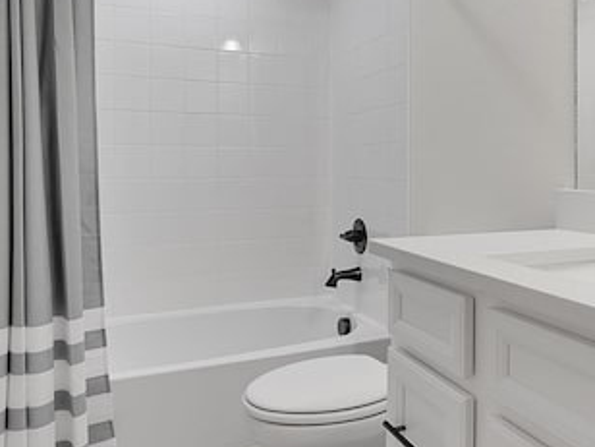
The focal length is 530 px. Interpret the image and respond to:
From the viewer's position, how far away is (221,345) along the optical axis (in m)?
2.72

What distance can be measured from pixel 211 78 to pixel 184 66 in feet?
0.46

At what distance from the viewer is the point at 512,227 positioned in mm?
1522

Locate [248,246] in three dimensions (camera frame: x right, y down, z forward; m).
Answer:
(-0.24, 0.10, 2.78)

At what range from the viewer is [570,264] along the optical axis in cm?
106

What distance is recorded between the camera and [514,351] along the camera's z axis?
756 millimetres

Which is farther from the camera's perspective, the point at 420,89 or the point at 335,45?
the point at 335,45

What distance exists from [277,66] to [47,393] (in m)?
1.81

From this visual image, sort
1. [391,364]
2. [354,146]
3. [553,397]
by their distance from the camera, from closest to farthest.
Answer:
[553,397] → [391,364] → [354,146]

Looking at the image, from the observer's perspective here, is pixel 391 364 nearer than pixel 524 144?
Yes

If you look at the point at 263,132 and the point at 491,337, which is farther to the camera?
the point at 263,132

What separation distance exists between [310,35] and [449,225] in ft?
4.77

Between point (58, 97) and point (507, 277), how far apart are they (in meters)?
1.46

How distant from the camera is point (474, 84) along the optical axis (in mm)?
1655

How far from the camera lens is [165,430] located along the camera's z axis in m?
1.99

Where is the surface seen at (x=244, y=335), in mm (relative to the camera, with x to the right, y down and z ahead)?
(-251, 540, 2747)

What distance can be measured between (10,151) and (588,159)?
159cm

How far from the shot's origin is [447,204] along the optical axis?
1845mm

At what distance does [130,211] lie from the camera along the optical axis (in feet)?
8.44

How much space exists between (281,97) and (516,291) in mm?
2219

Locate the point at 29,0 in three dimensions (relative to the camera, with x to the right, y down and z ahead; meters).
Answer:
(-0.79, -0.66, 1.58)

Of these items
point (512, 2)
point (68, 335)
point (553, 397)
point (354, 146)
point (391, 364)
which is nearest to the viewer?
point (553, 397)

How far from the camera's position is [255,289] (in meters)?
2.82
